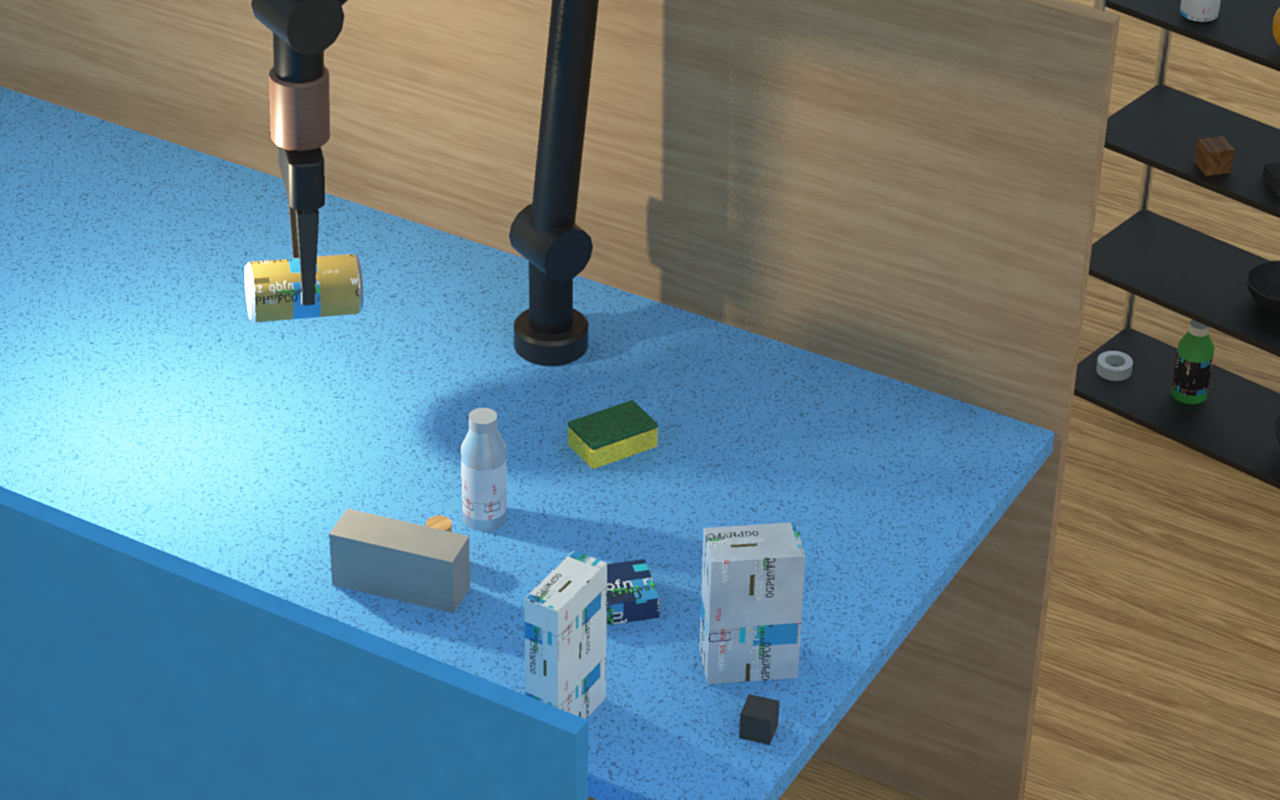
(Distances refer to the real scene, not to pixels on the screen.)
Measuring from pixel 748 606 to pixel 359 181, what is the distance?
102.8cm

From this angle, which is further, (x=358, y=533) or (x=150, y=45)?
(x=150, y=45)

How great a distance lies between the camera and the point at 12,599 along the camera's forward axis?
8.658ft

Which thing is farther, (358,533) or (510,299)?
(510,299)

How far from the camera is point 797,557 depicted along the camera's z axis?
287.4 centimetres

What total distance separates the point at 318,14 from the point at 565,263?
50.9 cm

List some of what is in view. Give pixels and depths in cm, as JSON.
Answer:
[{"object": "bottle", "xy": [484, 473], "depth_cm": 311.1}, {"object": "block", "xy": [400, 560], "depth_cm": 302.5}]

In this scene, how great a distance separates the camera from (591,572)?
9.258 ft

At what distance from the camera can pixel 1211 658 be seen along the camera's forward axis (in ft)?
13.000

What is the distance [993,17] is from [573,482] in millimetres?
683

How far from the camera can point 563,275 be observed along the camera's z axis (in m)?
3.350

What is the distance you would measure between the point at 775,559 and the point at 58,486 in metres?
0.845

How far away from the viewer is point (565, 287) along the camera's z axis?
3377 mm

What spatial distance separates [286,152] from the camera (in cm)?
304.8

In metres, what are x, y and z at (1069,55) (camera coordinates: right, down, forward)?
(0.450, -0.361, 3.063)

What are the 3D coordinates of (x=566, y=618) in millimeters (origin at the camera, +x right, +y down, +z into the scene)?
(-70, 209, 2794)

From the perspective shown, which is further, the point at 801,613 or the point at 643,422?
the point at 643,422

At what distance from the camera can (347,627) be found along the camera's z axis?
8.017 ft
